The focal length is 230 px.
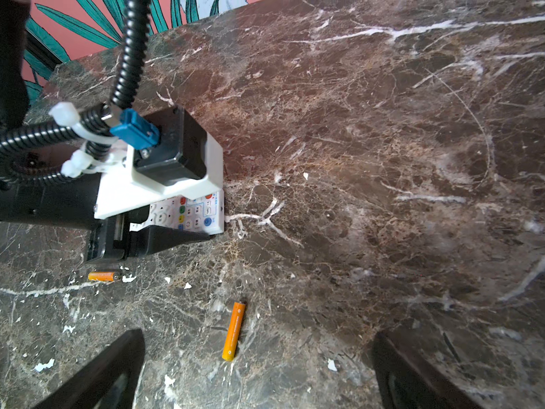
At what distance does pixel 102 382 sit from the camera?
0.207 feet

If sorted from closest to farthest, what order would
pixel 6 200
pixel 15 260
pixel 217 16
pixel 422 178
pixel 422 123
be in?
pixel 6 200 → pixel 422 178 → pixel 422 123 → pixel 15 260 → pixel 217 16

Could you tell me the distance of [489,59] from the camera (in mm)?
237

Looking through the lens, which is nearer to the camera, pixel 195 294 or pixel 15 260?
pixel 195 294

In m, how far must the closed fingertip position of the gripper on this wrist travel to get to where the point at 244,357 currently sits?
0.122

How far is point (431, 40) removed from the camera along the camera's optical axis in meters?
0.266

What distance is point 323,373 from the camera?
173mm

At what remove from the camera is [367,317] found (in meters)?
0.180

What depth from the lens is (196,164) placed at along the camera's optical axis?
0.122 m

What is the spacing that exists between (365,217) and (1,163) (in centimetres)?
24.8

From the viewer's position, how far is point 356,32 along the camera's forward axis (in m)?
0.305

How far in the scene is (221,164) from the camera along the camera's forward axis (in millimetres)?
144

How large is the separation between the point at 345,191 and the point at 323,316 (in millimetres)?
107

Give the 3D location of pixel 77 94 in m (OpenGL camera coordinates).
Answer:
(-0.445, 0.234, -0.500)

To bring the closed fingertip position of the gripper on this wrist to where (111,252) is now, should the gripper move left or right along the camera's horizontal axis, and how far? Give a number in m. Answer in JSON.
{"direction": "left", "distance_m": 0.109}

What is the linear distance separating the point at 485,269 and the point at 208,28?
0.504 m

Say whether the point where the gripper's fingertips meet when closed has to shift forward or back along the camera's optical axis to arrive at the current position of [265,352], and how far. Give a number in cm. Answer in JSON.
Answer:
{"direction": "forward", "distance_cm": 9.7}

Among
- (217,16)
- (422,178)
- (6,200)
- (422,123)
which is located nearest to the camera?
(6,200)

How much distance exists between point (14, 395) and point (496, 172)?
53.7 cm

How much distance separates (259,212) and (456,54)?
0.248 m

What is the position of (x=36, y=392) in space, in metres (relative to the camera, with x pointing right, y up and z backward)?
(-0.269, -0.199, -0.234)

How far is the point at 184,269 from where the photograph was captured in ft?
0.794

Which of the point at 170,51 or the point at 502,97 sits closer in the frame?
the point at 502,97

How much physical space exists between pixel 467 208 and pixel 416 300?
80 mm

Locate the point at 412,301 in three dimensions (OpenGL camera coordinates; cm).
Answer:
(10.3, -6.7, -17.6)

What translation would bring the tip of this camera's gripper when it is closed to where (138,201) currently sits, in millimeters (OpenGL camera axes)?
(-82, 55, -55)

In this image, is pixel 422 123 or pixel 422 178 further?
pixel 422 123
